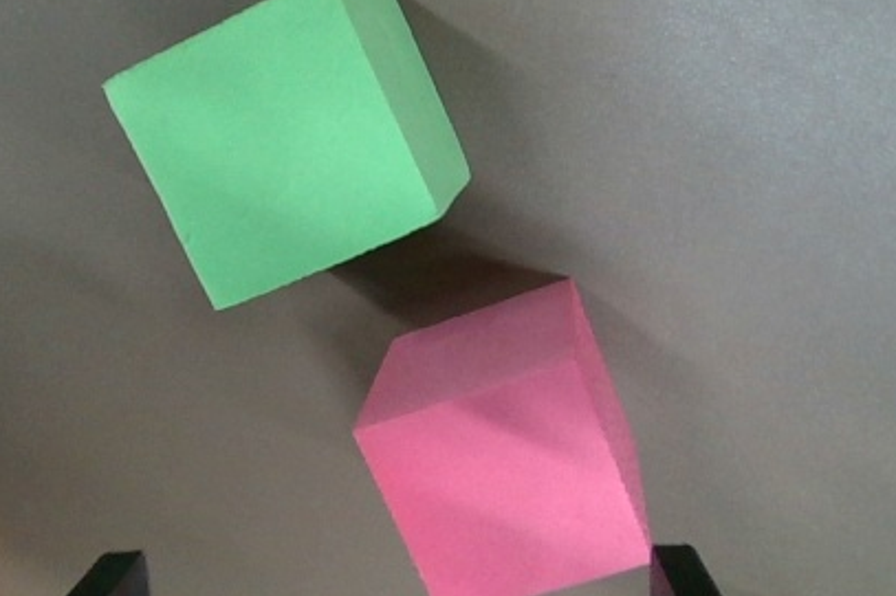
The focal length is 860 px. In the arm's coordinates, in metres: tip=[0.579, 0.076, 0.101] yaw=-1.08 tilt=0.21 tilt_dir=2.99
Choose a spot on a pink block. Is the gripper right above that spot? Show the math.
Pink block: pixel (494, 438)
Spot straight below the gripper: (433, 450)
Offset right in the picture ≈ 0.014 m
Offset up in the picture ≈ 0.004 m
Picture right, in the arm's axes = (cos(yaw), sin(yaw)) = (cos(-1.08), sin(-1.08)) = (0.471, -0.882)
Picture up, in the arm's axes = (-sin(yaw), cos(yaw)) = (0.882, 0.471)
Move = offset right × picture right + offset up × picture up = 0.014 × (0.471, -0.882) + 0.004 × (0.882, 0.471) = (0.010, -0.010) m
Goal = tip + move = (0.579, 0.076) + (0.010, -0.010) = (0.589, 0.066) m
Length of the move = √(0.010² + (-0.010)²) = 0.014 m
Lined up (within 0.02 m)? 0.014 < 0.02, so yes
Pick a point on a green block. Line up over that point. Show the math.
Green block: pixel (289, 130)
Spot straight below the gripper: (433, 450)
Offset right in the picture ≈ -0.031 m
Offset up in the picture ≈ 0.076 m
Picture right, in the arm's axes = (cos(yaw), sin(yaw)) = (cos(-1.08), sin(-1.08)) = (0.471, -0.882)
Picture up, in the arm's axes = (-sin(yaw), cos(yaw)) = (0.882, 0.471)
Move = offset right × picture right + offset up × picture up = -0.031 × (0.471, -0.882) + 0.076 × (0.882, 0.471) = (0.052, 0.063) m
Goal = tip + move = (0.579, 0.076) + (0.052, 0.063) = (0.631, 0.139) m
Length of the move = √(0.052² + 0.063²) = 0.082 m
Lined up already (within 0.02 m)? 0.082 ≥ 0.02, so no
